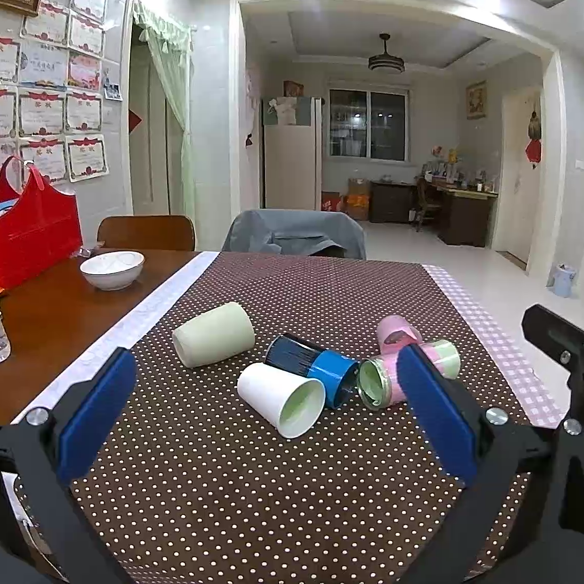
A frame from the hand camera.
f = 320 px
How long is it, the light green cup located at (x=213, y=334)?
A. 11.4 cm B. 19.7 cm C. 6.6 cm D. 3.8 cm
A
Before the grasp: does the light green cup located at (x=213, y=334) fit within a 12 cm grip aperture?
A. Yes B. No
A
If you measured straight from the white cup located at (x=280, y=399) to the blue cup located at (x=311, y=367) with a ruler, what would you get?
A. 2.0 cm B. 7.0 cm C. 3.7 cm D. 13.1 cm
B
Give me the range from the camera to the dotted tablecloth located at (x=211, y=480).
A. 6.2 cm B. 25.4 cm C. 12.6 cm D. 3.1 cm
B
